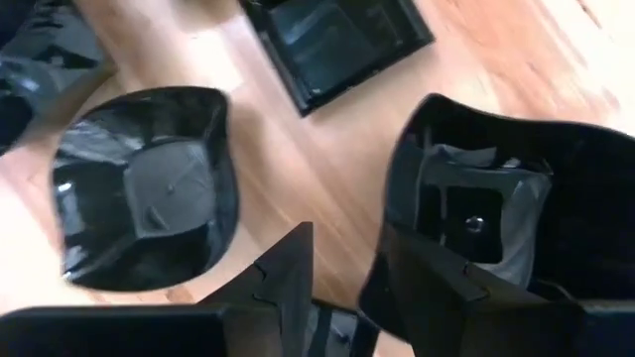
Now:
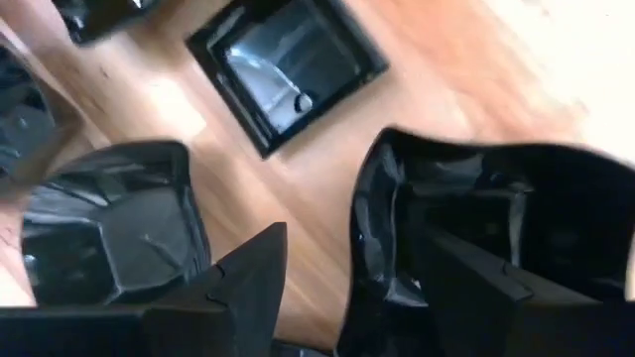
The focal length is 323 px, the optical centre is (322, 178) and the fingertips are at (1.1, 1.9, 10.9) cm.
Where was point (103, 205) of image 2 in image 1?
[135, 149]
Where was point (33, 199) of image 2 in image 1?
[71, 133]
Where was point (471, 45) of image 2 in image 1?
[512, 30]
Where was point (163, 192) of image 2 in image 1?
[195, 143]
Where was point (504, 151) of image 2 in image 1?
[535, 130]
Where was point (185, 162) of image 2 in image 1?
[223, 113]
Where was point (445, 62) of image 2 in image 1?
[485, 45]
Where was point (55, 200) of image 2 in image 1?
[90, 137]
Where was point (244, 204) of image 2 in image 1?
[272, 163]
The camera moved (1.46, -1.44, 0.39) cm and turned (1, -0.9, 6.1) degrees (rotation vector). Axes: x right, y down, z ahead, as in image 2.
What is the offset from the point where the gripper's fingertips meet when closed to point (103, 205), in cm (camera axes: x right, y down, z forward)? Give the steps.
Same point in image 1: (135, 149)
Lens distortion: small
Without the rotation = (135, 149) rotated by (-1, 0.9, -6.1) degrees = (140, 174)
Disparity in x = 140 - 103 = 37 px
Pixels from centre = 140 - 322 = -182 px
Depth = (focal length * move right - pixels from centre * move ahead) / disparity = (323 * 1.46 - (-182) * 0.39) / 37 = (471.58 - (-70.98)) / 37 = 542.56 / 37 = 14.7 cm
Right of the camera = (x - centre x) * depth / focal length = (103 - 322) * 14.7 / 323 = -10.0 cm
Down from the camera = (y - centre y) * depth / focal length = (205 - 178) * 14.7 / 323 = 1.2 cm
Offset = (right, down, depth) - fingertips = (-10.0, 1.2, 14.7) - (1.1, 1.9, 10.9) = (-11.1, -0.7, 3.8) cm
Between the fingers? no
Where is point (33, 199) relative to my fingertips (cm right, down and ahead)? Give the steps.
Same point in image 1: (71, 133)
Lens distortion: small
Without the rotation = (71, 133) rotated by (-1, 0.9, -6.1) degrees = (76, 165)
Disparity in x = 76 - 33 = 43 px
Pixels from centre = 76 - 322 = -246 px
Depth = (focal length * move right - pixels from centre * move ahead) / disparity = (323 * 1.46 - (-246) * 0.39) / 43 = (471.58 - (-95.94)) / 43 = 567.52 / 43 = 13.2 cm
Right of the camera ~ -12.0 cm
Down from the camera ~ 0.9 cm
Offset = (right, down, depth) - fingertips = (-12.0, 0.9, 13.2) - (1.1, 1.9, 10.9) = (-13.1, -1.0, 2.3) cm
Between the fingers? no
